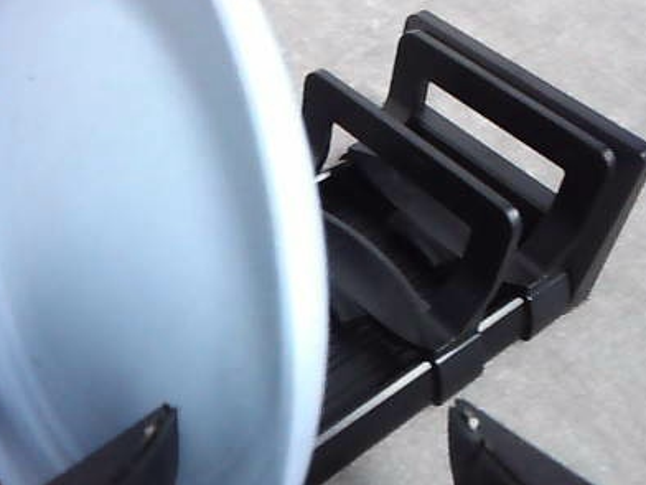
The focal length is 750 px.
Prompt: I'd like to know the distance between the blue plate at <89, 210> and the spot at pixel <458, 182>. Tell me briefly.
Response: Straight line: 5.0 inches.

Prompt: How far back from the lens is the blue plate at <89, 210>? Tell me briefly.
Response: Depth: 6.5 inches.

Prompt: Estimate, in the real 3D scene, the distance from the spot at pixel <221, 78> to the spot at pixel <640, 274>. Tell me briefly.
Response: Just about 9.8 inches.

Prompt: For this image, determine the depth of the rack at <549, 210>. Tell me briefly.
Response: It's roughly 11.2 inches from the lens.

